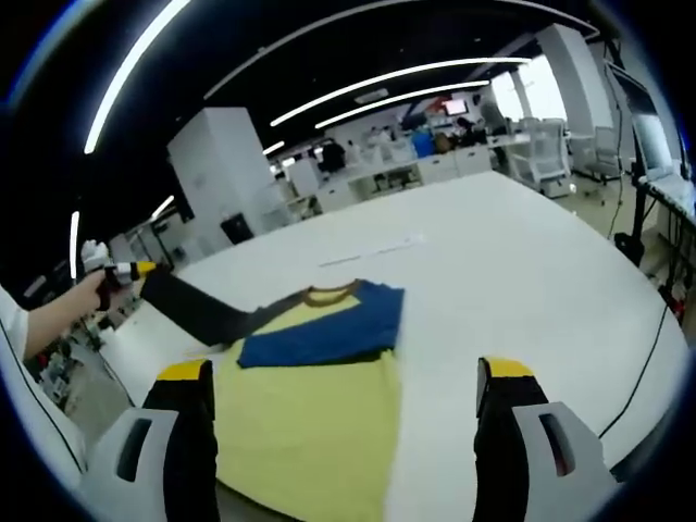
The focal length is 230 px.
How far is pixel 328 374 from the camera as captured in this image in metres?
0.301

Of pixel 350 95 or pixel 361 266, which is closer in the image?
pixel 361 266

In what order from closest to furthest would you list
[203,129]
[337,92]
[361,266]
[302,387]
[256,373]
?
[302,387] < [256,373] < [361,266] < [203,129] < [337,92]

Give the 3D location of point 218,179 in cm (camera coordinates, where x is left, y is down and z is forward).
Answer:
(172.5, -112.3, 269.6)

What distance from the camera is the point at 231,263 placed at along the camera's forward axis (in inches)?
43.29

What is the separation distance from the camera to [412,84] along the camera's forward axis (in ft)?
17.357

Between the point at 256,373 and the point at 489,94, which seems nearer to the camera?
the point at 256,373

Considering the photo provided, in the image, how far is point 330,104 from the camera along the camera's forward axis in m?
5.667

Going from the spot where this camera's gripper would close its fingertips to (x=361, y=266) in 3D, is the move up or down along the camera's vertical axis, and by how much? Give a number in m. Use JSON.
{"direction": "up", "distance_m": 0.043}

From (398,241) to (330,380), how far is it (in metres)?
0.415

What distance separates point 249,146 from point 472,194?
340.1 cm

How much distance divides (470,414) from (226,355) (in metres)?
0.455

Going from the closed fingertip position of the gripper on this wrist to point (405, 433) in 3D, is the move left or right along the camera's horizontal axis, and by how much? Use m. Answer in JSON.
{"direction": "right", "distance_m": 0.054}

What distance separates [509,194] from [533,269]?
45.5cm

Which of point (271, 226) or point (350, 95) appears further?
point (350, 95)

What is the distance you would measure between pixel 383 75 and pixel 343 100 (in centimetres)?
214.8

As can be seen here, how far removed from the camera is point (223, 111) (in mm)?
2563

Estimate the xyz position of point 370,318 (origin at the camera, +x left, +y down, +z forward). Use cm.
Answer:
(-4.4, 9.4, 37.7)

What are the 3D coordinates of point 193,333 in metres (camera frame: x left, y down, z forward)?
(0.337, 0.160, 0.419)

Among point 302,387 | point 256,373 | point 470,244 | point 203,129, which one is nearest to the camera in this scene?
point 302,387

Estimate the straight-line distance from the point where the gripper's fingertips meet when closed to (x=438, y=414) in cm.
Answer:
15.6

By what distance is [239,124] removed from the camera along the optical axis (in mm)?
2887

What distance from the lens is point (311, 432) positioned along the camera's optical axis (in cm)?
22.2

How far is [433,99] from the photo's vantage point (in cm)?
651.1

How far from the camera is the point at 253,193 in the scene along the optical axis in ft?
9.919

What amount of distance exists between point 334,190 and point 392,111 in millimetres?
6667

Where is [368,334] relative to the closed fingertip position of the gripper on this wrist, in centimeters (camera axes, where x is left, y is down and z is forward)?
(-2.6, 5.6, 21.4)
